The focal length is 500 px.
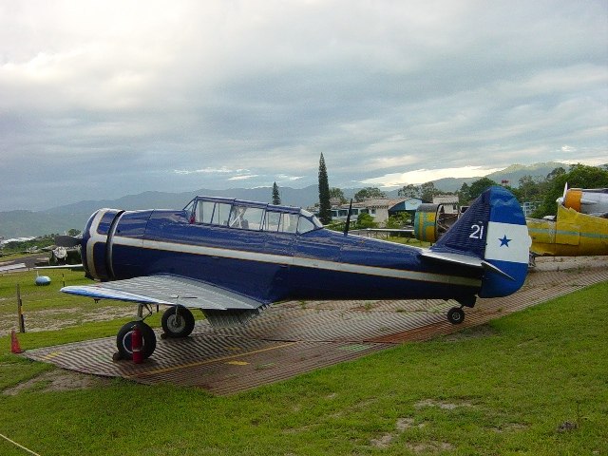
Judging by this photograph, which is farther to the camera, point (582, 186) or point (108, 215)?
point (582, 186)

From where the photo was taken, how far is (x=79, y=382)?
7395mm

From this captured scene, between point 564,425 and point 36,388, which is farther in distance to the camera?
point 36,388

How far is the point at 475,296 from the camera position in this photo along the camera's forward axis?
8914 millimetres

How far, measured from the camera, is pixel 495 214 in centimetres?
901

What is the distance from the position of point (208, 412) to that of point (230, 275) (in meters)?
3.73

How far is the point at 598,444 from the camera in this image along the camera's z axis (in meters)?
3.96

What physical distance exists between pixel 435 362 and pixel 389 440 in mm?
2548

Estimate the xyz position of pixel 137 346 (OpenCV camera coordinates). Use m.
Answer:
(-2.75, 1.95, 8.23)

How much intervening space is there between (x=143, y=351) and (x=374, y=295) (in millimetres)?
4059

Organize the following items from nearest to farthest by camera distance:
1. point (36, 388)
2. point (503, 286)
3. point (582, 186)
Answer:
1. point (36, 388)
2. point (503, 286)
3. point (582, 186)

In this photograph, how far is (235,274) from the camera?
29.9 feet

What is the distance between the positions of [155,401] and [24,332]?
24.9 feet

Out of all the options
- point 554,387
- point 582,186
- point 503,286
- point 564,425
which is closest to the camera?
point 564,425

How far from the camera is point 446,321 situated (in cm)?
977

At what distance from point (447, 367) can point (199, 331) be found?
5.90 meters

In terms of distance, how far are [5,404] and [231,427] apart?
140 inches

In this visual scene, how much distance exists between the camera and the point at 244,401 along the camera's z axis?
590cm

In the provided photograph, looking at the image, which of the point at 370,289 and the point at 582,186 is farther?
the point at 582,186

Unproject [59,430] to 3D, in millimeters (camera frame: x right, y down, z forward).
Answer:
(-2660, 2205, 5422)

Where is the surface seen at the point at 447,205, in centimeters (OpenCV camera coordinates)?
(645, -100, 2236)

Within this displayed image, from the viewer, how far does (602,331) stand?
24.4 feet

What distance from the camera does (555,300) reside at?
10.4 m
